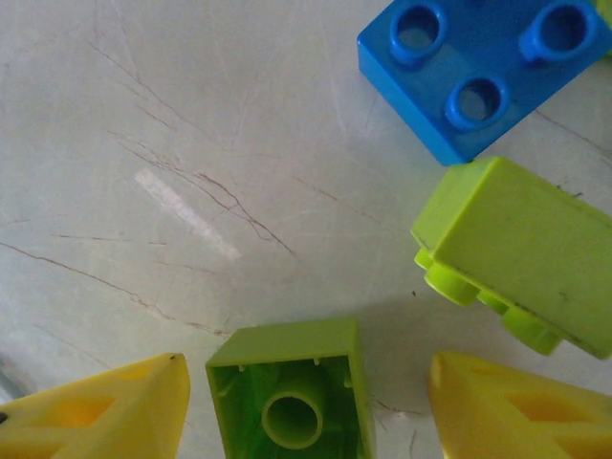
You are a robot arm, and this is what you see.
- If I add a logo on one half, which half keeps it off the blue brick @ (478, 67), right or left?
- left
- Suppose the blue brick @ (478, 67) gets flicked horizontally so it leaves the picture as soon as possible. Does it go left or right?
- right
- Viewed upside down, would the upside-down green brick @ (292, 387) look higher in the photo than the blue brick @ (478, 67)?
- yes
